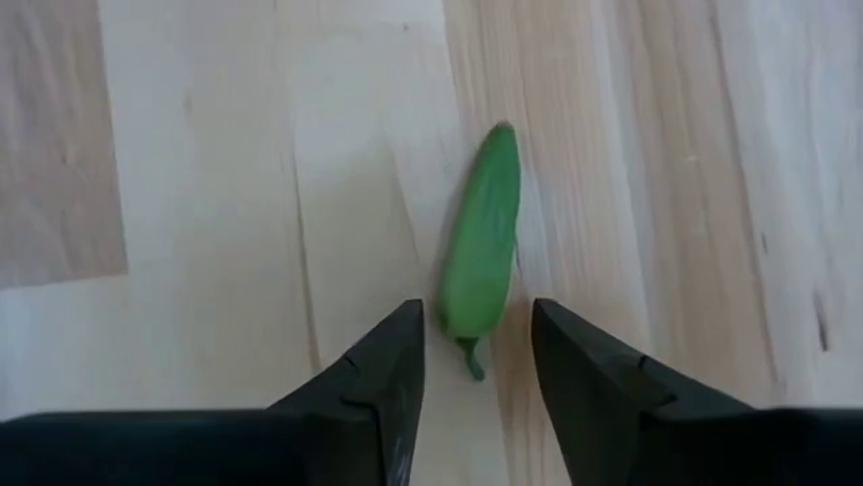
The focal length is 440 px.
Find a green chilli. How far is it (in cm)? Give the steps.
Position in the image: (482, 250)
Opposite edges: (461, 347), (508, 124)
Apparent span = sqrt((508 - 461)^2 + (347 - 124)^2) = 228 px
Physical span ≈ 5.8 cm
Distance from the camera = focal length * physical span / apparent span = 440 * 5.8 / 228 = 11.2 cm
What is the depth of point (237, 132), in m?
0.113
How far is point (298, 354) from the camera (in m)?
0.111
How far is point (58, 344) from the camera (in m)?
0.107
